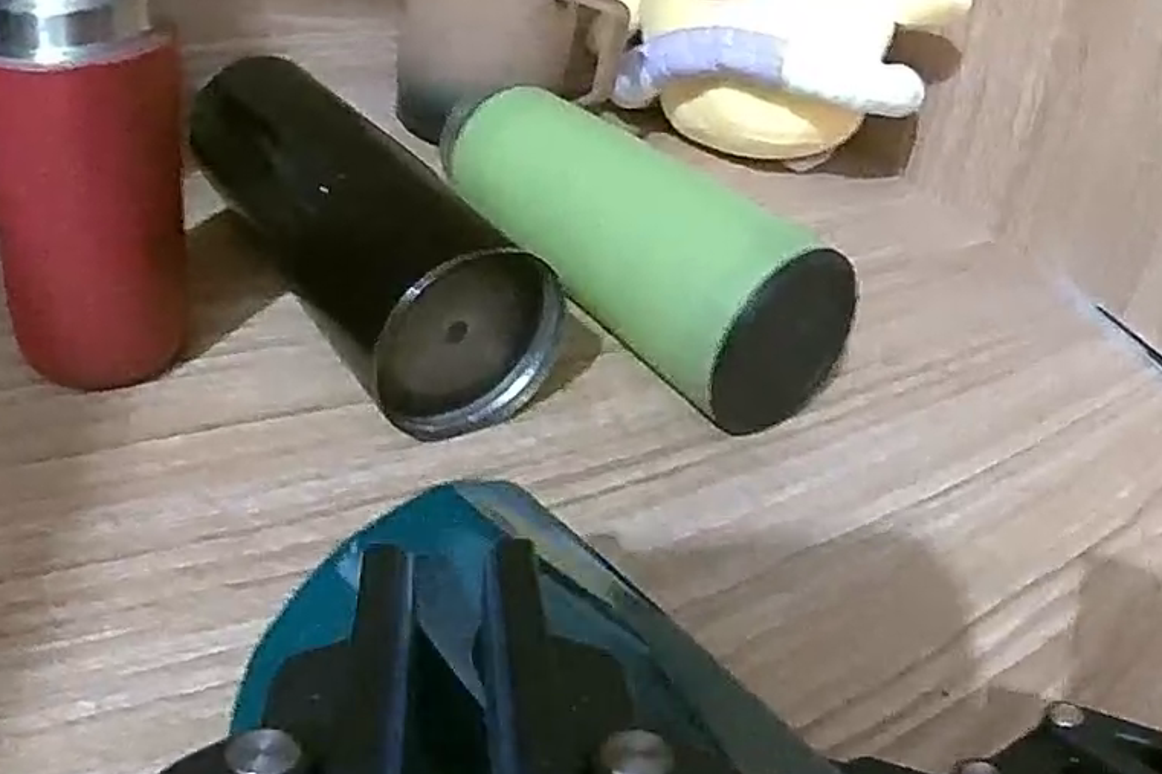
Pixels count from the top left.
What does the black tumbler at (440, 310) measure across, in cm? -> 5.6 cm
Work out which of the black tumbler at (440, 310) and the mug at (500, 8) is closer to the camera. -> the black tumbler
